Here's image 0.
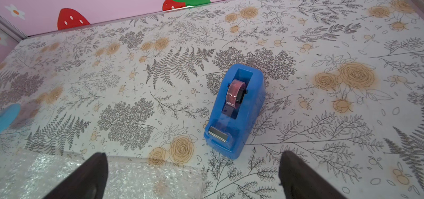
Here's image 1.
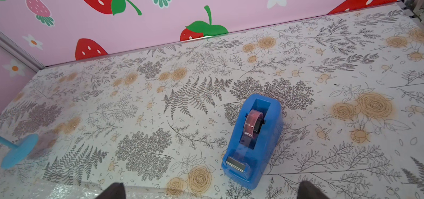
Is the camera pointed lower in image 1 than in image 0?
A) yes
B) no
B
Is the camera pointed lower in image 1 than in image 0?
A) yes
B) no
B
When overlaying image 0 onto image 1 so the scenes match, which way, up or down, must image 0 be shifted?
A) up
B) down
B
